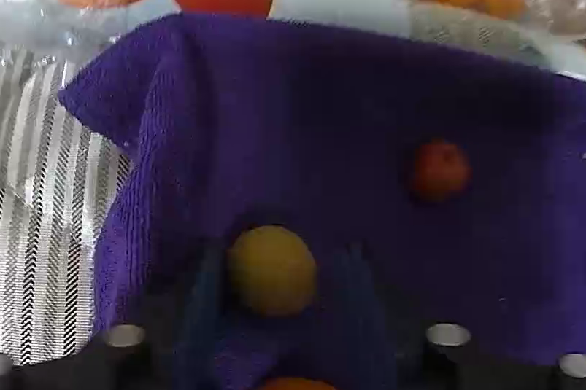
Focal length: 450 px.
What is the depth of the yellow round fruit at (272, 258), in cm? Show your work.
Physical size: about 2.5 cm
Edges: (272, 225), (272, 316)
Apparent size = 316 - 225 = 91 px
Distance = focal length * physical size / apparent size = 450 * 2.5 / 91 = 12.4 cm
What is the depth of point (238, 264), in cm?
11.8
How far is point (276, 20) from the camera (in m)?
0.14
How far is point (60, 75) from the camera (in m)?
0.15
